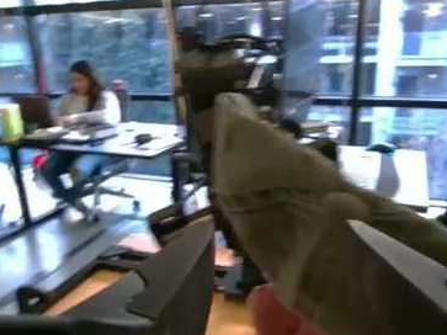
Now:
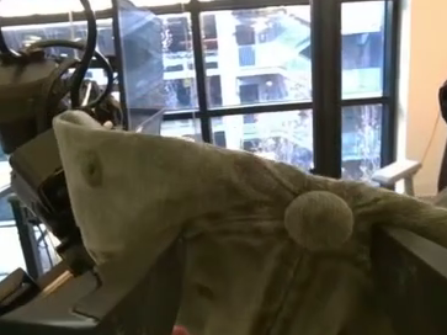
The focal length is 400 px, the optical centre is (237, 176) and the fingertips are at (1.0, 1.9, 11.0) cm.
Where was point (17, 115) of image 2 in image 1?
[206, 91]
